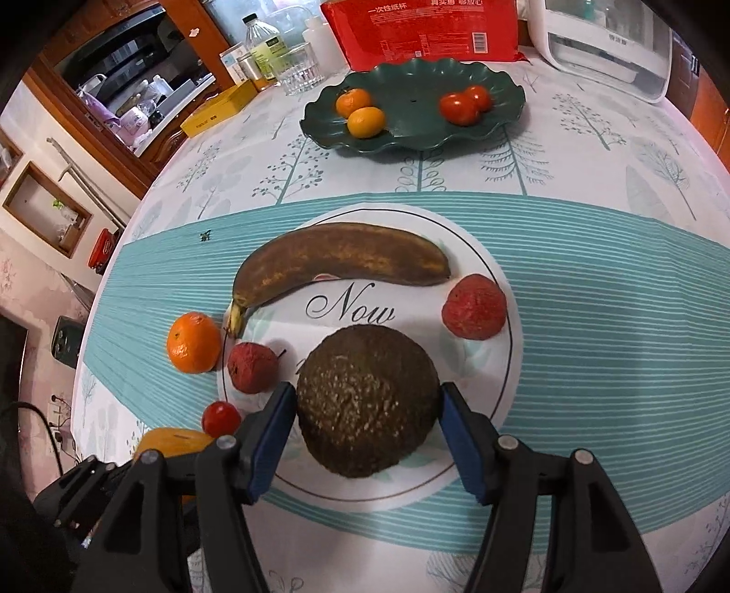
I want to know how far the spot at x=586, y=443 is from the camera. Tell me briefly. 10.1 cm, roughly.
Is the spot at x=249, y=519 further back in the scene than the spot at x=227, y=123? No.
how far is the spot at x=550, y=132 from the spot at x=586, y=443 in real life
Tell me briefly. Around 26.2 cm, point to point.
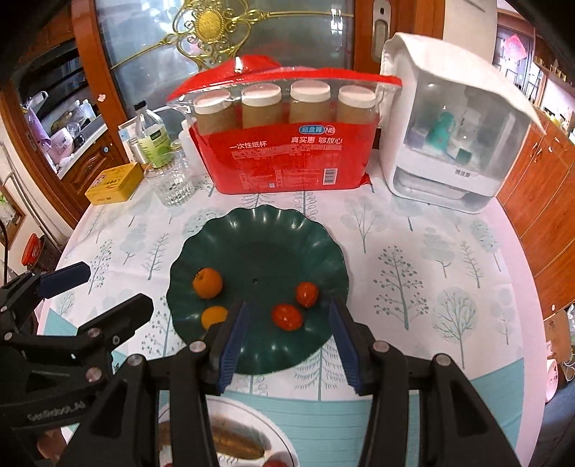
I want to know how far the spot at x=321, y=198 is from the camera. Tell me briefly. 37.9 cm, roughly.
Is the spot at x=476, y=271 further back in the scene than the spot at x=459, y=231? No.
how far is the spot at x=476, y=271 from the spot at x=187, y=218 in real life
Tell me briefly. Around 52.8 cm, point to point.
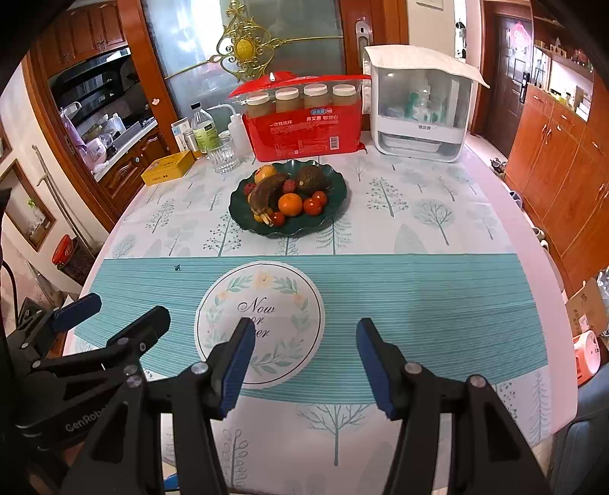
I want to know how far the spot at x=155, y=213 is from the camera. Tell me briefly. 53.6 cm, roughly.
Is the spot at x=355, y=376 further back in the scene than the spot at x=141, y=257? No.
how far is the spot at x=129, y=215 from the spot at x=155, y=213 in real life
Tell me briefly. Around 13.7 cm, point to point.
